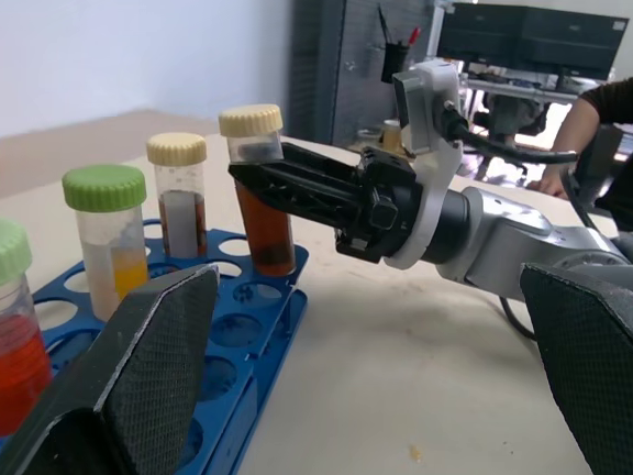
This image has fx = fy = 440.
Prompt: Compute the depth of the point at <570, 265> in camera coordinates.
Response: 24.0 centimeters

Prompt: how far away is the point at <595, 419> from the point at <232, 386>
Response: 14.6 centimeters

Prompt: The point at <569, 291> and the point at <490, 421>: how much farther off is the second one?
Response: 15.2 centimeters

